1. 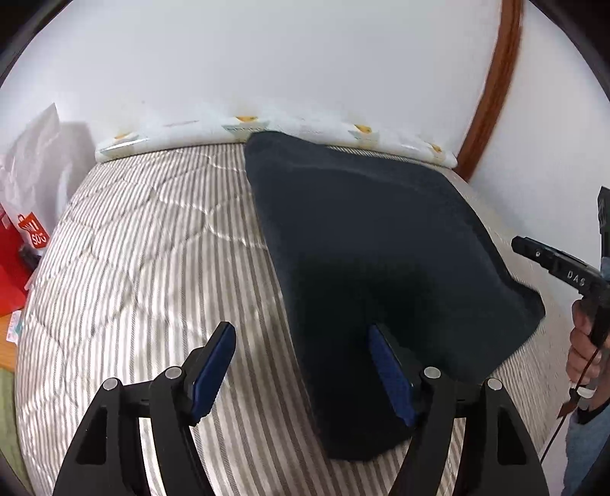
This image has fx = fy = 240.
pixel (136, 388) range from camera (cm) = 6.3
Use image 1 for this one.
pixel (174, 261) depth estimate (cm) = 19.8
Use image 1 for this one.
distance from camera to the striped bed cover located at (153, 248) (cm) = 20.3
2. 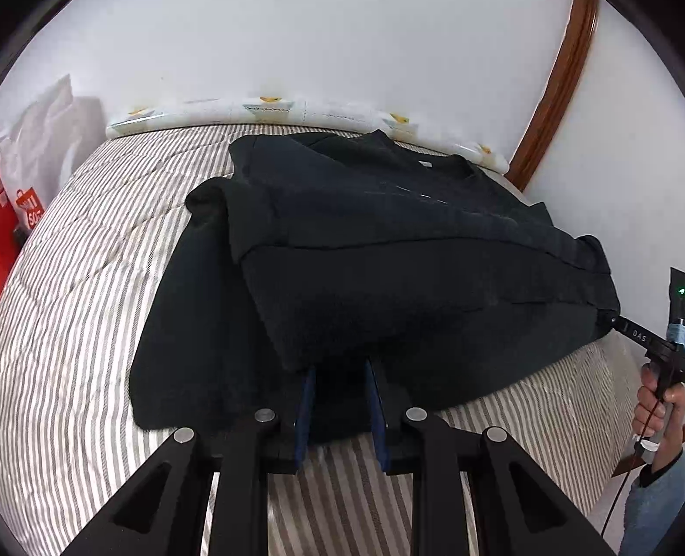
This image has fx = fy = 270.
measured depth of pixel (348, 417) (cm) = 12.3
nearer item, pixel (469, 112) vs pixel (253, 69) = pixel (253, 69)
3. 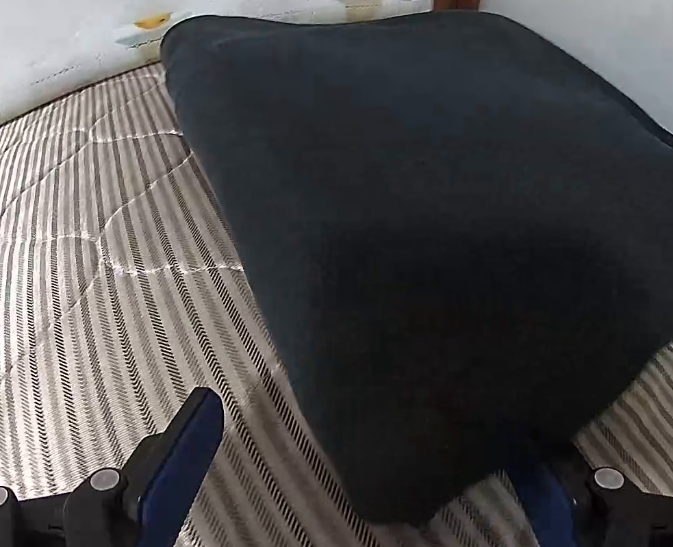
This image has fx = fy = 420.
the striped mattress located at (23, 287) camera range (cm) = 18.7
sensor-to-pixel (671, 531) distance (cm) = 4.9
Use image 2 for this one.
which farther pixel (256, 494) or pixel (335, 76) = pixel (335, 76)
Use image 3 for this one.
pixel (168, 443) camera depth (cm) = 8.4
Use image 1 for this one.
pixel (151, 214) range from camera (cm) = 23.2
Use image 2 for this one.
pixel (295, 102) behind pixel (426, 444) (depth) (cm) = 31.8
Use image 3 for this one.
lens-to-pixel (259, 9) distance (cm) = 40.3
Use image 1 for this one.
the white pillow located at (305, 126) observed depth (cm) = 39.8
